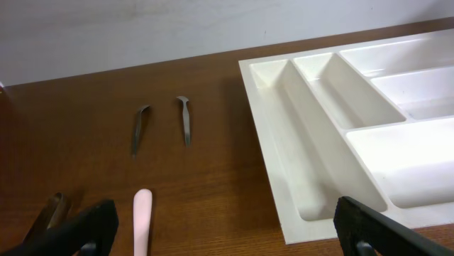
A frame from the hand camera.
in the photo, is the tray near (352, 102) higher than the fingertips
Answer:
Yes.
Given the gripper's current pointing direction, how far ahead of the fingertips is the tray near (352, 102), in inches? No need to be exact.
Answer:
The tray near (352, 102): 11 inches.
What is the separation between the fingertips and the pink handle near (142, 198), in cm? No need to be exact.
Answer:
21 centimetres from the fingertips.
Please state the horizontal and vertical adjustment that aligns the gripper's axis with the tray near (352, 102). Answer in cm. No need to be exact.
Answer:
Go 19 centimetres to the right and 5 centimetres down.
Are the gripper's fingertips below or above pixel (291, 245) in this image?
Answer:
The gripper's fingertips appear above pixel (291, 245) in the image.
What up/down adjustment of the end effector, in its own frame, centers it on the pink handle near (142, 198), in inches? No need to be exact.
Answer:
It's 5 inches down in the gripper's frame.
